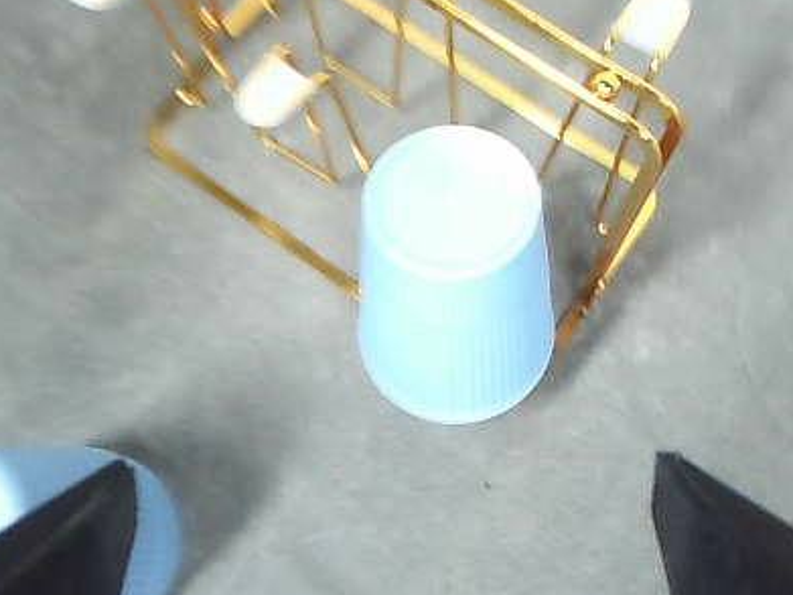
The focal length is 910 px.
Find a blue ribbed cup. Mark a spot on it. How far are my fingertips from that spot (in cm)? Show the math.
Where the fingertips would meet: pixel (400, 487), depth ≈ 12.3 cm
Blue ribbed cup: pixel (455, 305), depth ≈ 28.7 cm
Ahead = object depth - fingertip depth = 28.7 - 12.3 = 16.4 cm
Right of the fingertips ≈ 1.8 cm
Down from the fingertips ≈ -1.8 cm
Straight-line distance = sqrt(ahead^2 + right^2 + down^2) = sqrt(16.4^2 + 1.8^2 + (-1.8)^2) = 16.6 cm
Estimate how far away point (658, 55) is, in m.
0.300
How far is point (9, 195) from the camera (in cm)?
46.1
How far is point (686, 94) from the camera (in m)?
0.449
